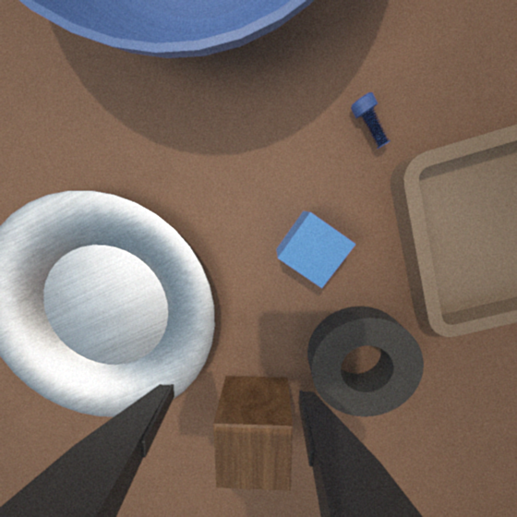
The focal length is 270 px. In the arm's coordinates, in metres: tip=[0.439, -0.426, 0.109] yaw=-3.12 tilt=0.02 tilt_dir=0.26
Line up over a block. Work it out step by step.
Block: at (254, 434)
Spot straight below the gripper: (245, 338)
Offset right in the picture ≈ 0.009 m
Offset up in the picture ≈ -0.033 m
Picture right, in the arm's axes = (cos(yaw), sin(yaw)) = (cos(-3.12), sin(-3.12)) = (-1.000, -0.022)
Picture up, in the arm's axes = (-sin(yaw), cos(yaw)) = (0.022, -1.000)
Move = offset right × picture right + offset up × picture up = 0.009 × (-1.000, -0.022) + (-0.033) × (0.022, -1.000) = (-0.010, 0.033) m
New position = tip + move = (0.439, -0.426) + (-0.010, 0.033) = (0.429, -0.393) m
Distance to move = √((-0.010)² + 0.033²) = 0.034 m
Lined up before the move (within 0.02 m)? 0.034 ≥ 0.02, so no
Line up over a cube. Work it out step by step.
Cube: at (314, 248)
Spot straight below the gripper: (245, 338)
Offset right in the picture ≈ 0.038 m
Offset up in the picture ≈ 0.069 m
Picture right, in the arm's axes = (cos(yaw), sin(yaw)) = (cos(-3.12), sin(-3.12)) = (-1.000, -0.022)
Picture up, in the arm's axes = (-sin(yaw), cos(yaw)) = (0.022, -1.000)
Move = offset right × picture right + offset up × picture up = 0.038 × (-1.000, -0.022) + 0.069 × (0.022, -1.000) = (-0.036, -0.070) m
New position = tip + move = (0.439, -0.426) + (-0.036, -0.070) = (0.403, -0.496) m
Distance to move = √((-0.036)² + (-0.070)²) = 0.079 m
Lined up before the move (within 0.02 m)? 0.079 ≥ 0.02, so no
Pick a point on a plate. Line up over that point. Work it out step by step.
Plate: at (100, 302)
Spot straight below the gripper: (245, 338)
Offset right in the picture ≈ -0.098 m
Offset up in the picture ≈ 0.023 m
Picture right, in the arm's axes = (cos(yaw), sin(yaw)) = (cos(-3.12), sin(-3.12)) = (-1.000, -0.022)
Picture up, in the arm's axes = (-sin(yaw), cos(yaw)) = (0.022, -1.000)
Move = offset right × picture right + offset up × picture up = -0.098 × (-1.000, -0.022) + 0.023 × (0.022, -1.000) = (0.099, -0.021) m
New position = tip + move = (0.439, -0.426) + (0.099, -0.021) = (0.538, -0.447) m
Distance to move = √(0.099² + (-0.021)²) = 0.101 m
Lined up before the move (within 0.02 m)? 0.101 ≥ 0.02, so no
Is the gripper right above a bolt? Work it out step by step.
Bolt: at (368, 117)
Spot straight below the gripper: (245, 338)
Offset right in the picture ≈ 0.065 m
Offset up in the picture ≈ 0.139 m
Picture right, in the arm's axes = (cos(yaw), sin(yaw)) = (cos(-3.12), sin(-3.12)) = (-1.000, -0.022)
Picture up, in the arm's axes = (-sin(yaw), cos(yaw)) = (0.022, -1.000)
Move = offset right × picture right + offset up × picture up = 0.065 × (-1.000, -0.022) + 0.139 × (0.022, -1.000) = (-0.062, -0.140) m
New position = tip + move = (0.439, -0.426) + (-0.062, -0.140) = (0.377, -0.566) m
Distance to move = √((-0.062)² + (-0.140)²) = 0.153 m
Lined up (within 0.02 m)? 0.153 ≥ 0.02, so no
